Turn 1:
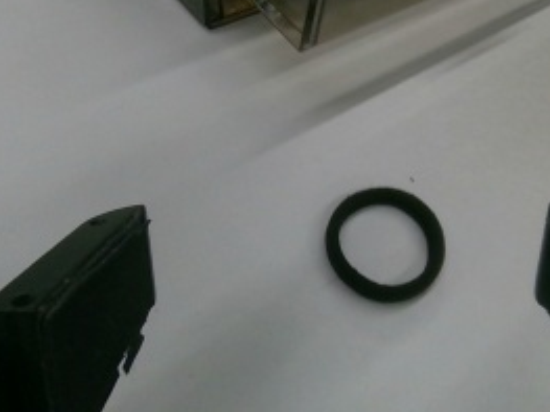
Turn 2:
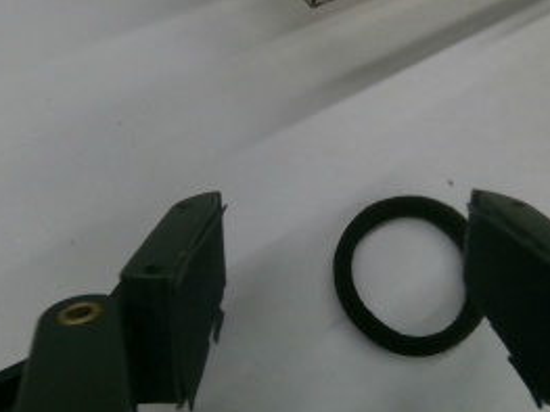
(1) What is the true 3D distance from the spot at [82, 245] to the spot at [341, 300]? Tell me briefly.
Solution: Straight line: 73 mm.
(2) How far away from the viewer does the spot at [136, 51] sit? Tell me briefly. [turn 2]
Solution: 163 mm from the camera.
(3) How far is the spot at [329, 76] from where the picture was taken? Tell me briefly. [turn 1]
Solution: About 221 mm from the camera.
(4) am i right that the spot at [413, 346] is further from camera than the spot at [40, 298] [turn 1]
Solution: yes
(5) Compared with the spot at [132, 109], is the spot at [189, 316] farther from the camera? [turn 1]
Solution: no
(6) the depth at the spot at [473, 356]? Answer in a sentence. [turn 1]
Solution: It's about 150 mm away.
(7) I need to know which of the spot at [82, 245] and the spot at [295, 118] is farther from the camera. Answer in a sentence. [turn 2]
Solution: The spot at [295, 118] is farther.
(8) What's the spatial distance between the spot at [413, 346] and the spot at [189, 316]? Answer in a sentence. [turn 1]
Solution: It comes to 75 mm.
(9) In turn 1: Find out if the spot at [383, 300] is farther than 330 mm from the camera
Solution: no
